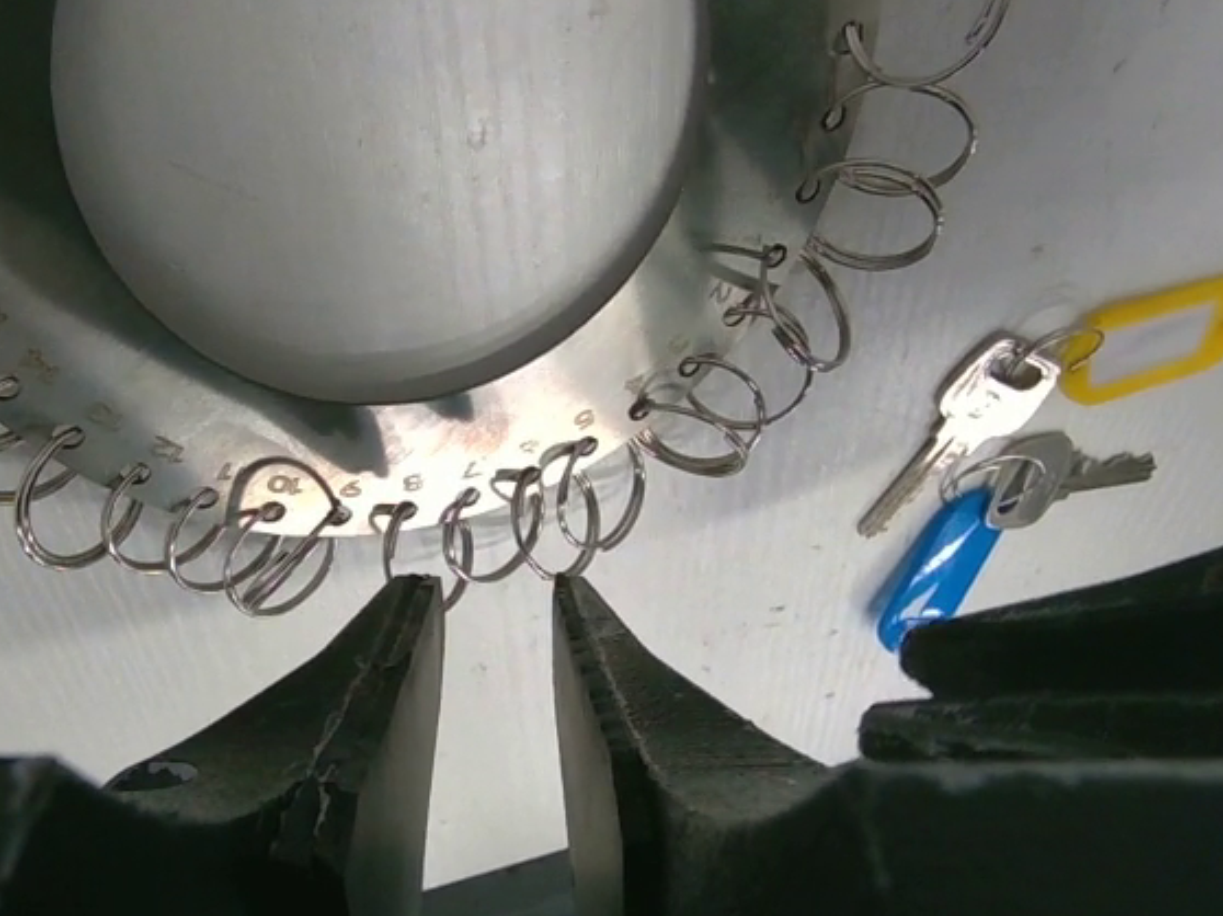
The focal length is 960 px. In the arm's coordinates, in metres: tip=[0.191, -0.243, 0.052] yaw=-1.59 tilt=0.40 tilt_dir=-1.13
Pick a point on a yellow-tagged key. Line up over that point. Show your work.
Yellow-tagged key: at (1171, 334)
Spot straight below the gripper: (434, 501)
Gap right in the image ≈ 0.163 m
Gap up in the image ≈ 0.006 m
Image right, in the arm's axes = (cos(yaw), sin(yaw)) = (cos(-1.59), sin(-1.59)) = (-0.019, -1.000)
Image up, in the arm's axes = (-sin(yaw), cos(yaw)) = (1.000, -0.019)
Move = gap right · image right + gap up · image up = 0.163 · (-0.019, -1.000) + 0.006 · (1.000, -0.019) = (0.003, -0.163) m
New position = tip + move = (0.191, -0.243) + (0.003, -0.163) = (0.194, -0.406) m
Distance to move = √(0.003² + (-0.163)²) = 0.163 m
Lined up before the move (within 0.02 m)? 0.163 ≥ 0.02, so no
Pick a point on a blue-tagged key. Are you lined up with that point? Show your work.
Blue-tagged key: at (932, 581)
Spot straight below the gripper: (434, 501)
Gap right in the image ≈ 0.121 m
Gap up in the image ≈ -0.055 m
Image right, in the arm's axes = (cos(yaw), sin(yaw)) = (cos(-1.59), sin(-1.59)) = (-0.019, -1.000)
Image up, in the arm's axes = (-sin(yaw), cos(yaw)) = (1.000, -0.019)
Move = gap right · image right + gap up · image up = 0.121 · (-0.019, -1.000) + (-0.055) · (1.000, -0.019) = (-0.057, -0.120) m
New position = tip + move = (0.191, -0.243) + (-0.057, -0.120) = (0.134, -0.363) m
Distance to move = √((-0.057)² + (-0.120)²) = 0.133 m
Lined up (within 0.02 m)? 0.133 ≥ 0.02, so no
